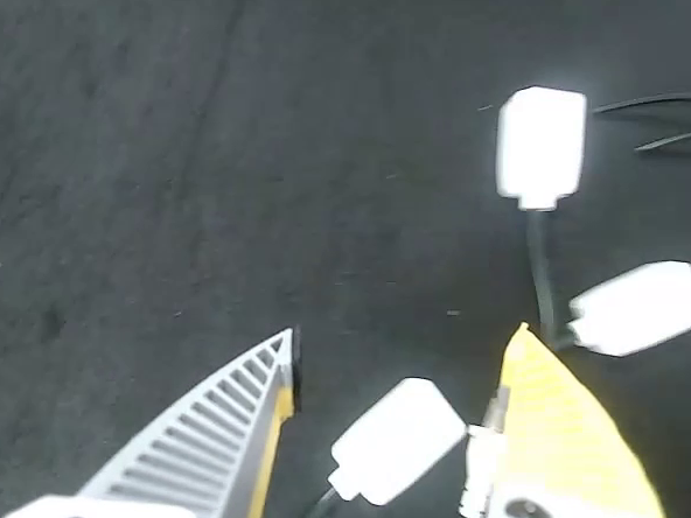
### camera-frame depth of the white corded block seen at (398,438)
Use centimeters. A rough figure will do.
About 22 cm.

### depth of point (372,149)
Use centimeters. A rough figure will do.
About 25 cm.

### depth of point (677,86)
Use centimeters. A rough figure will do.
About 28 cm.

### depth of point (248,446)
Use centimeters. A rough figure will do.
About 9 cm.

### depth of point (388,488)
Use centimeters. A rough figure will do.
About 22 cm.

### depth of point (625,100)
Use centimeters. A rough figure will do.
About 28 cm.

